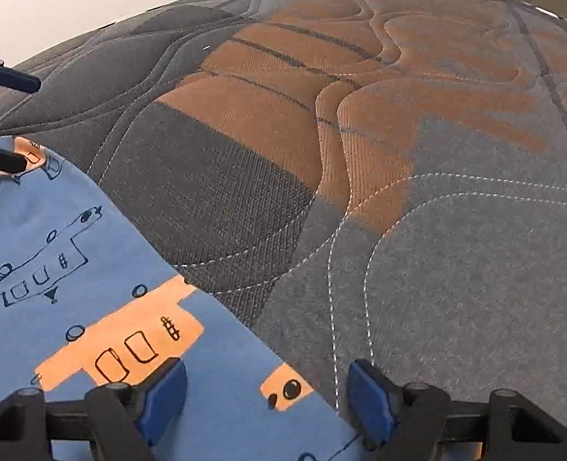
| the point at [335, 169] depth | 23 centimetres |
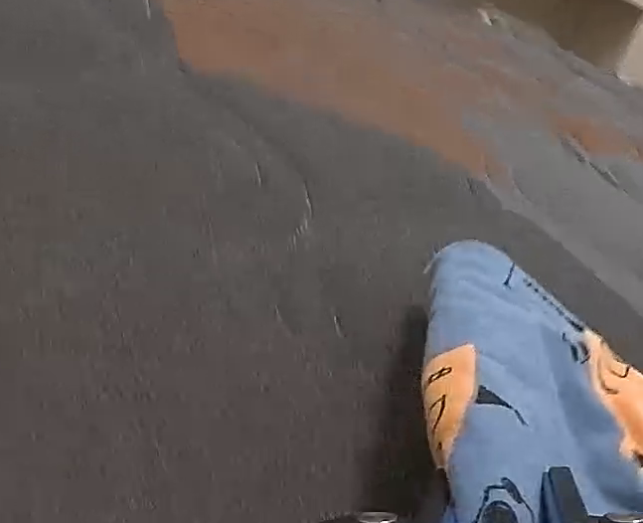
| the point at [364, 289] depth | 31 centimetres |
